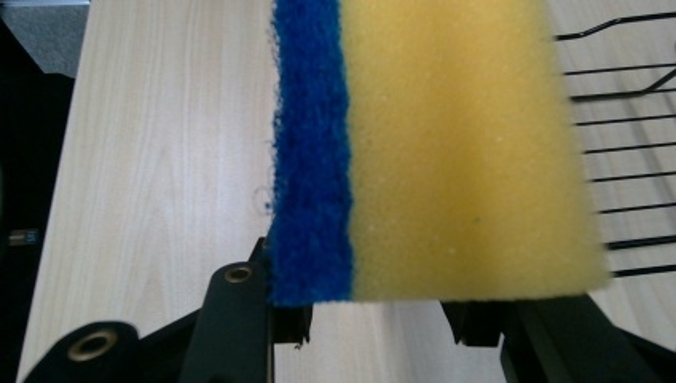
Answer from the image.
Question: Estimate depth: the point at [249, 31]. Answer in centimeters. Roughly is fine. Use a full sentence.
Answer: In camera coordinates, the point at [249, 31] has a depth of 27 cm.

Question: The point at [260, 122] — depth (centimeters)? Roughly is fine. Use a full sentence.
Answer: The estimated depth of the point at [260, 122] from the camera is 24 cm.

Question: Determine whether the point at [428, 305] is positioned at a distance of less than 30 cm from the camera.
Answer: Yes.

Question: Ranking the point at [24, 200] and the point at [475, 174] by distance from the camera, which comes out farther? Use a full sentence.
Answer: Comparing how far the point at [24, 200] and the point at [475, 174] are from the camera, the farther is the point at [24, 200].

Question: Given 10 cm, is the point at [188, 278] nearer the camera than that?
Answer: No.

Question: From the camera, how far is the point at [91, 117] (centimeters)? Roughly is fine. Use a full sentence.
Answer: The camera sees the point at [91, 117] at a depth of 24 cm.

